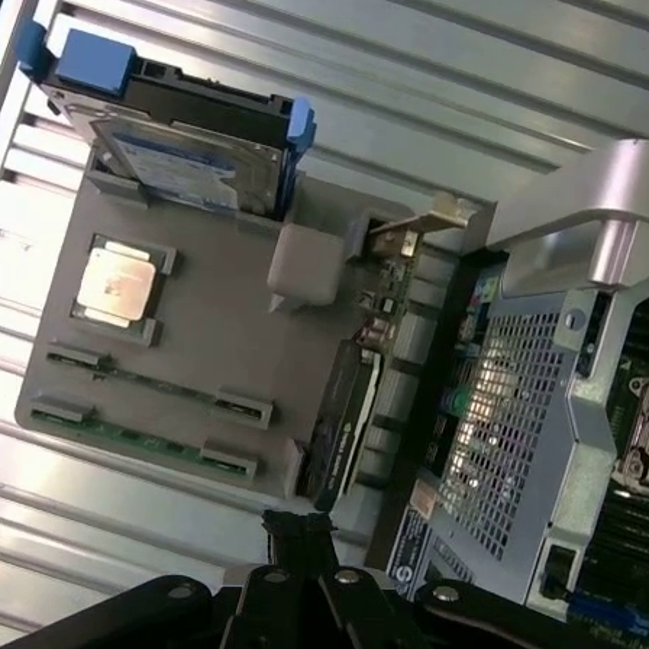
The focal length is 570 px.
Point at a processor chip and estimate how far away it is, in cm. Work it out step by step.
Pixel: (118, 281)
Edges: (84, 275), (150, 295)
Size in the image = √((150 - 84)² + (295 - 275)²) = 69 px
Real size ≈ 4.3 cm
Depth = focal length × real size / size in the image = 570 × 4.3 / 69 = 35.5 cm
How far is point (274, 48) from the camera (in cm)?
39.0
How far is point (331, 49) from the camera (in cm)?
39.1
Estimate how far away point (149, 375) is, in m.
0.37
